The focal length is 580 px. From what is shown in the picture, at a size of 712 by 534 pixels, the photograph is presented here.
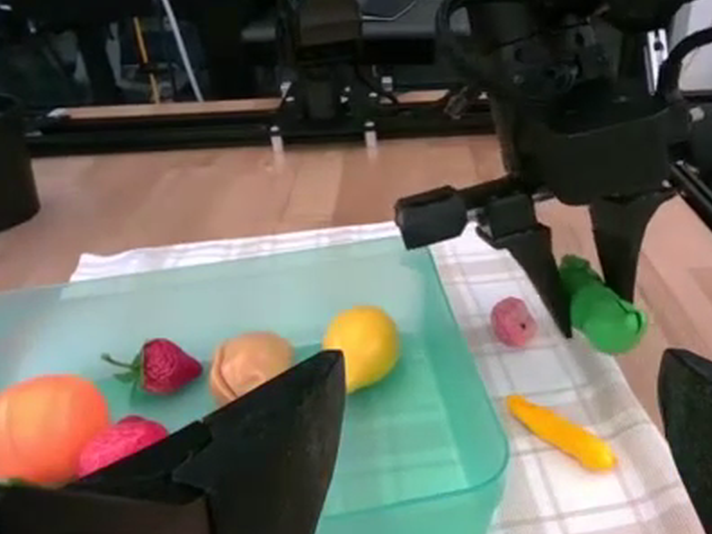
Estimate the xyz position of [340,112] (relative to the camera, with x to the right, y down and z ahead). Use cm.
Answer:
(-1.5, -18.3, 70.3)

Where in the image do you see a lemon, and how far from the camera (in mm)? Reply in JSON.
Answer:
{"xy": [364, 344], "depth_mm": 328}

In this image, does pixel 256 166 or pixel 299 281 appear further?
pixel 256 166

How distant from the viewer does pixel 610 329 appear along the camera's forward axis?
0.273m

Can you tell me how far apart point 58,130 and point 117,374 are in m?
0.504

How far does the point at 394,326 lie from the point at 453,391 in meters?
0.057

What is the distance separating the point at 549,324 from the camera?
0.375 metres

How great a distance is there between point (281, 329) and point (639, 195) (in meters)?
0.229

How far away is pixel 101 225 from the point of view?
0.571 m

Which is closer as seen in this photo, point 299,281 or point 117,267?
point 299,281

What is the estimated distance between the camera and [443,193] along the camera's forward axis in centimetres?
28.7

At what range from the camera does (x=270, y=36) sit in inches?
37.82

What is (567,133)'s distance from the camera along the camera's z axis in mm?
237

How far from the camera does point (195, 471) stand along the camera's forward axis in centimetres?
6.7

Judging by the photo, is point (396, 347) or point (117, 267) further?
point (117, 267)

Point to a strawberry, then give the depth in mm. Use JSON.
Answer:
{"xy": [164, 367], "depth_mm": 350}

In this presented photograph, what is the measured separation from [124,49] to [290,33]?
78.61 inches

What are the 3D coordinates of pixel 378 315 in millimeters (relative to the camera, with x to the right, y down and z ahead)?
(14, 28, 342)

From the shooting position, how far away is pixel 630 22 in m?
0.231
